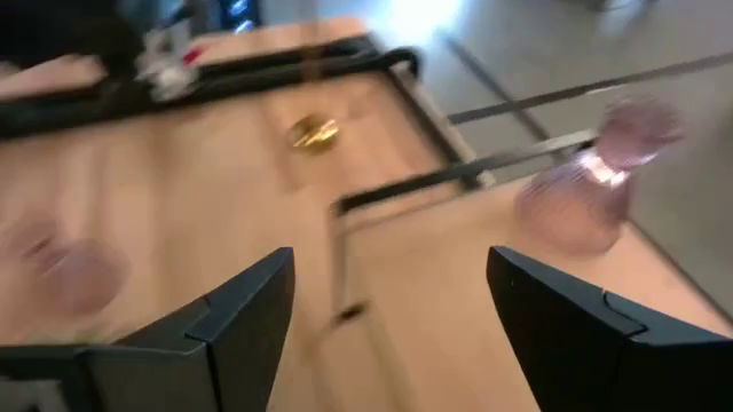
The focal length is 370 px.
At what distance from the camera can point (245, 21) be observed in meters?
1.884

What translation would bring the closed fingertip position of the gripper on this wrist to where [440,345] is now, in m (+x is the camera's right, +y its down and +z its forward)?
(0.031, 0.060, 0.093)

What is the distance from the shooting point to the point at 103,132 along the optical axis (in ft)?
1.601

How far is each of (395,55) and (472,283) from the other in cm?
45.5

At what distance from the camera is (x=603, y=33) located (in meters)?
2.418

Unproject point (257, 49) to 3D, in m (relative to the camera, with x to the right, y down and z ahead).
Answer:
(-0.181, -0.257, 0.621)

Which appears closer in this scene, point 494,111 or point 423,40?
point 494,111

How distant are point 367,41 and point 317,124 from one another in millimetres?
206

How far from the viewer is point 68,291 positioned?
0.356 m

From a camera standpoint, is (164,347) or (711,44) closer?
(164,347)

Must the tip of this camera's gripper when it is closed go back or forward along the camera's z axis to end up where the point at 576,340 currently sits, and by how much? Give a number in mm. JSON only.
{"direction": "back", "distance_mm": 39}

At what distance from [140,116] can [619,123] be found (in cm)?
55.2

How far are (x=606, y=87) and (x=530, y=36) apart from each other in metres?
0.602

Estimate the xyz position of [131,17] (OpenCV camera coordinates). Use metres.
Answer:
(-0.264, -0.209, 0.415)

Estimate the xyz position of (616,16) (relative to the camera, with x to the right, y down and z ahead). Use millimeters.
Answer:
(1769, -1299, 2563)

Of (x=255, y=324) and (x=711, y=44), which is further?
(x=711, y=44)

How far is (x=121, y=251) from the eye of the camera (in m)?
0.385

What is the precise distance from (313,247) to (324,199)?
2.60 inches

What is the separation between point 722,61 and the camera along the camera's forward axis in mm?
2252

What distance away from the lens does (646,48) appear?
231.7 centimetres

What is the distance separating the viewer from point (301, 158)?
1.567ft

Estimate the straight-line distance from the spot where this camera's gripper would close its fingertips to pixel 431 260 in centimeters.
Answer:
12.9

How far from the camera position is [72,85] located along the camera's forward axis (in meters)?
0.525

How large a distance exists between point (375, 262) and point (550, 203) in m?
0.128

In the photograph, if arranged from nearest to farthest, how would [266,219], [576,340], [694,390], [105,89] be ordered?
[694,390], [576,340], [266,219], [105,89]

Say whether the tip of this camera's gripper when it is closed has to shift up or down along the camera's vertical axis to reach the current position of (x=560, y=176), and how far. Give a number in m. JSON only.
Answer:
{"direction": "up", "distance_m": 0.035}

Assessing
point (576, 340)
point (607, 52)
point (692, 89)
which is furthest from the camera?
point (607, 52)
